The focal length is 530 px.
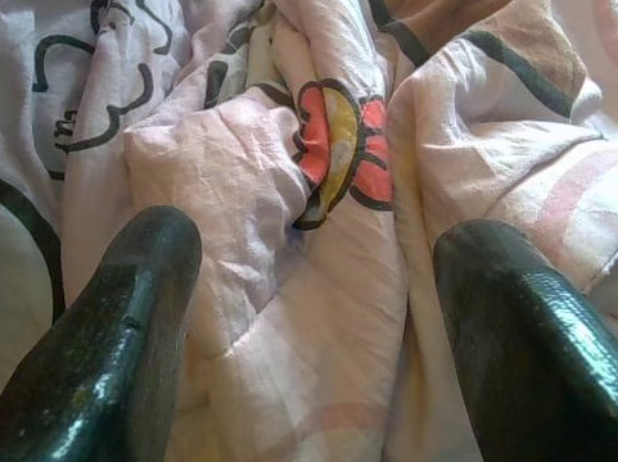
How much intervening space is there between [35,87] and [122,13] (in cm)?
6.0

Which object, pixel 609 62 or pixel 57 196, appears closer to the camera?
pixel 57 196

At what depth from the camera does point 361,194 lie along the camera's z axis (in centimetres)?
23.1

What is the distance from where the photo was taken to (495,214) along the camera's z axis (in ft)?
0.693

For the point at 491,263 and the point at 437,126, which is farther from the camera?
the point at 437,126

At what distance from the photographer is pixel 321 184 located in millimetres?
236

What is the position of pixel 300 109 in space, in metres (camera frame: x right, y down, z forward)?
(-0.005, -0.058, 0.246)

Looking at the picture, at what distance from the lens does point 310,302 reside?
227 millimetres

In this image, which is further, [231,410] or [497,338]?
[231,410]

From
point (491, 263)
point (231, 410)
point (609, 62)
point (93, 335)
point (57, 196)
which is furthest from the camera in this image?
point (609, 62)

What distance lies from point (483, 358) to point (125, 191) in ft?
0.602

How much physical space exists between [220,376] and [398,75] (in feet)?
0.601

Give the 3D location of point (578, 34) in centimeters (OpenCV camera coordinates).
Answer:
(17.9, -13.2, 35.3)

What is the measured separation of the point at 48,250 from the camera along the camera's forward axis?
0.818 ft

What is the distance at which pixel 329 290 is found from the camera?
22.8 centimetres

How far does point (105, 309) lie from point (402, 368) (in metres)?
0.187

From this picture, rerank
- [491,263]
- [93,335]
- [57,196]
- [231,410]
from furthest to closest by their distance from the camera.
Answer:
[57,196]
[231,410]
[491,263]
[93,335]

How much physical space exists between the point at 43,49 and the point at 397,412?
0.790 ft

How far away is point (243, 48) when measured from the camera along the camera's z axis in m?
0.285

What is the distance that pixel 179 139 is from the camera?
8.81 inches

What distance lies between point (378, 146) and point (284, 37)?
0.083 m

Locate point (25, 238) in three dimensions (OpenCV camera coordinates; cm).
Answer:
(-14.0, 0.4, 24.6)

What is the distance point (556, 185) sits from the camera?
0.216 m
